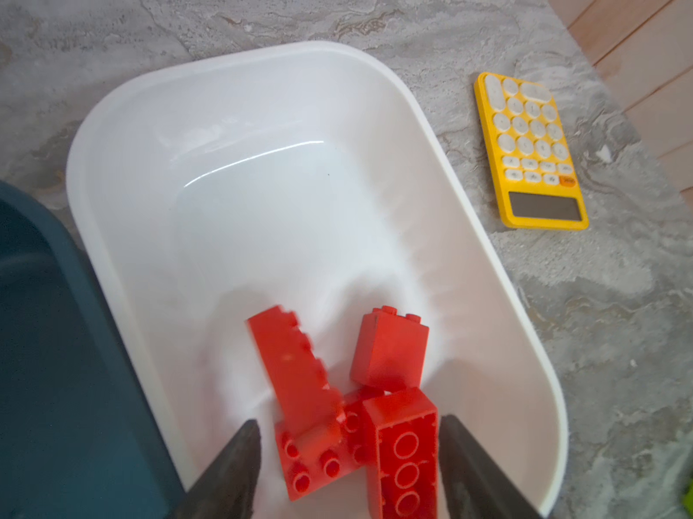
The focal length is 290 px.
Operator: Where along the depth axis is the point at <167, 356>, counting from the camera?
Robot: about 4.6 in
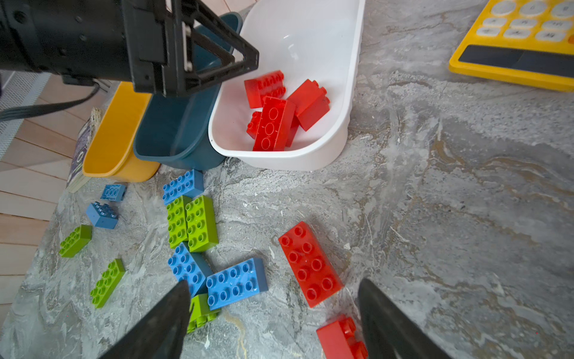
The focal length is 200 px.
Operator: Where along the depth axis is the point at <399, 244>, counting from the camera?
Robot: about 6.8 in
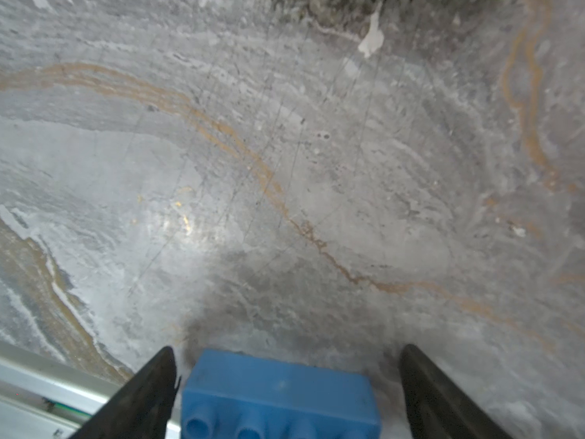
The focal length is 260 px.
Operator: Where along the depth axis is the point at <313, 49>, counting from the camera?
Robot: about 3.2 in
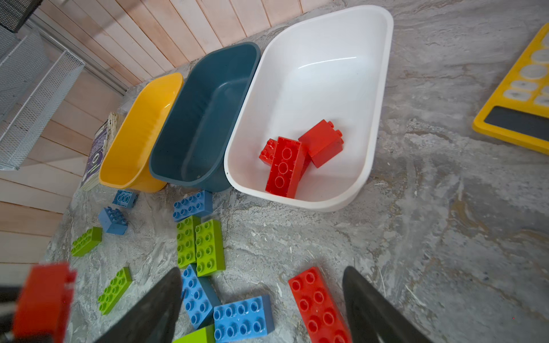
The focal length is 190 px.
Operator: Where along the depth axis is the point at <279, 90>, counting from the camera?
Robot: about 12.5 in
